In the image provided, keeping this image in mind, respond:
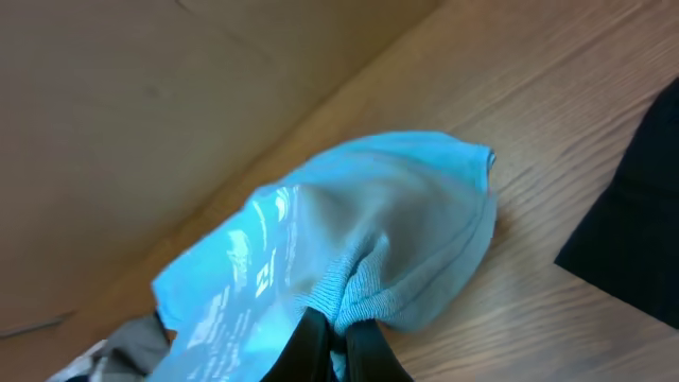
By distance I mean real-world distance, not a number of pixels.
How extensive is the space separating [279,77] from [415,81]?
184 millimetres

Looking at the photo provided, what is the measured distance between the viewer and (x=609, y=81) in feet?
1.181

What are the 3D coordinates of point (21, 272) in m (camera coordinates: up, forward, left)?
(-0.138, 0.571, 0.527)

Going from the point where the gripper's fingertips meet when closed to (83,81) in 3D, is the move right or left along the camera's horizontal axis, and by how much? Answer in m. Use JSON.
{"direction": "left", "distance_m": 0.247}

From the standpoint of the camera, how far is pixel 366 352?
0.204ft

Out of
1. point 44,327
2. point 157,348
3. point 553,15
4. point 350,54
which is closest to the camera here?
point 553,15

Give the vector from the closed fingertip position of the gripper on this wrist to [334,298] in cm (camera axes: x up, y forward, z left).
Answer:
(0.8, -1.2, 0.0)

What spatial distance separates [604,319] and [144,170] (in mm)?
586

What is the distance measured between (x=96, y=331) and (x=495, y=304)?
0.860 m

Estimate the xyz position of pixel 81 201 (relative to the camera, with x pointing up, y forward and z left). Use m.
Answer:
(-0.016, 0.485, 0.363)

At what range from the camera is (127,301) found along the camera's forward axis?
73.8cm

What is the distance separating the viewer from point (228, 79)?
422 millimetres

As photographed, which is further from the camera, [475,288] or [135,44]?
[475,288]

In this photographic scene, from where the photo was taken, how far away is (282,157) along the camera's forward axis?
570 mm

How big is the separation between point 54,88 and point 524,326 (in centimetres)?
53.5

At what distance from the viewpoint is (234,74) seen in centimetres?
42.1

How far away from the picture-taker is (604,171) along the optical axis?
0.353m

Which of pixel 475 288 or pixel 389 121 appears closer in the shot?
pixel 475 288

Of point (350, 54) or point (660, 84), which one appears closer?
point (660, 84)

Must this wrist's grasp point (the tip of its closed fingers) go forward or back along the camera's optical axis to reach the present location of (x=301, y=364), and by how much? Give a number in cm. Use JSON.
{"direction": "back", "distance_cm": 3.6}

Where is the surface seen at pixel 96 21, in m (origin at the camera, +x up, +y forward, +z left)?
(0.144, 0.292, 0.206)

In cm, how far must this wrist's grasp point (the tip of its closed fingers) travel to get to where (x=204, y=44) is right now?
35.9

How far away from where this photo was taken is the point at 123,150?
0.439 metres

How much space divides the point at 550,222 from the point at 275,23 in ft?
1.228

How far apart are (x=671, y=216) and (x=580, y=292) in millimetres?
107

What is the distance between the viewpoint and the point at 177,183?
557 millimetres

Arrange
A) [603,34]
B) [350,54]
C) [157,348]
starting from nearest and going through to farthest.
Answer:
[603,34]
[350,54]
[157,348]
